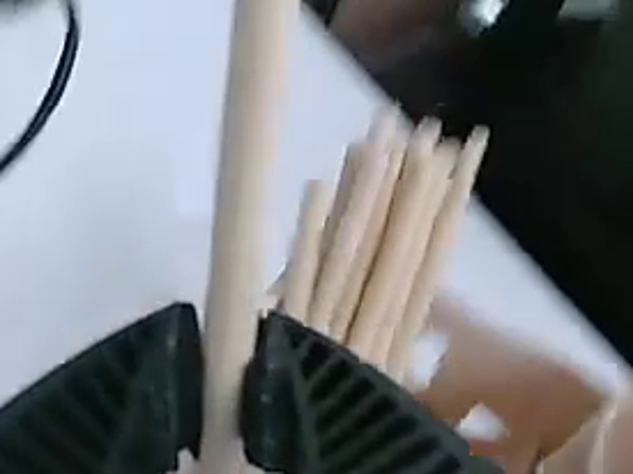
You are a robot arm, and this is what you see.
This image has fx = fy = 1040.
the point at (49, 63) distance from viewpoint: 46.9cm.
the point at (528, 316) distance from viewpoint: 50.4cm.
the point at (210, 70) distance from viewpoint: 51.9cm.
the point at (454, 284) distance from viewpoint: 49.7cm.
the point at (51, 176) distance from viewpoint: 43.4cm.
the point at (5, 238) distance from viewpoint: 40.5cm.
